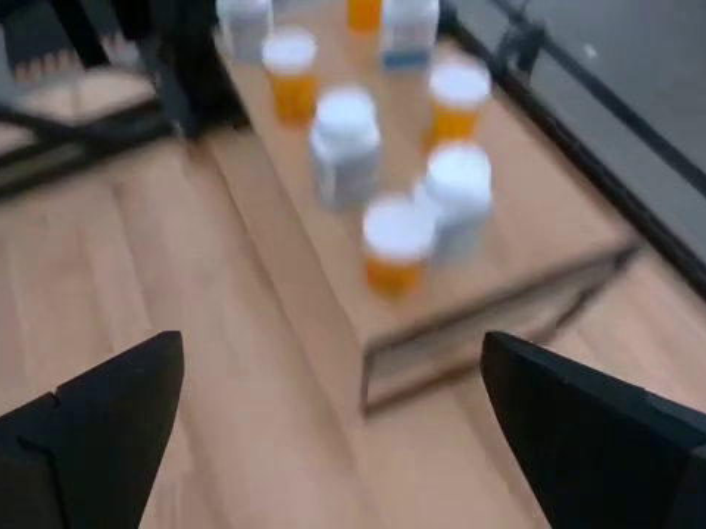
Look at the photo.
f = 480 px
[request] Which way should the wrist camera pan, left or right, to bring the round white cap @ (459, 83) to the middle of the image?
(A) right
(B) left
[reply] A
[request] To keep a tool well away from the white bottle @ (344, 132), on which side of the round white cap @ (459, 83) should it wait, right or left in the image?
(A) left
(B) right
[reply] B
